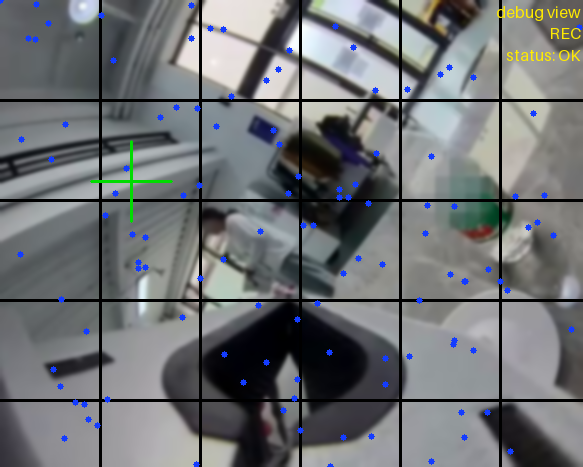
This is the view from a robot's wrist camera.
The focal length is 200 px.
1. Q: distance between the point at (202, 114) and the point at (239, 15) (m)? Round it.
2.0 metres.
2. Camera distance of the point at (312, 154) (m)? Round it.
2.7 metres.
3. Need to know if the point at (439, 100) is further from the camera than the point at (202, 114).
No.
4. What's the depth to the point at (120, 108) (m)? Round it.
2.8 metres.
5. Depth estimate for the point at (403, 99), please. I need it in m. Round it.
2.6 metres.
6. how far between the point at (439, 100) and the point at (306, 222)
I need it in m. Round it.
2.5 metres.
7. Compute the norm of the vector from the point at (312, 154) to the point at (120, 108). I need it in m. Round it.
4.0 metres.
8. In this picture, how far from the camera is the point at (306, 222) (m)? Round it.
3.0 metres.
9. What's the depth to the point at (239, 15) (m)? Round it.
2.3 metres.
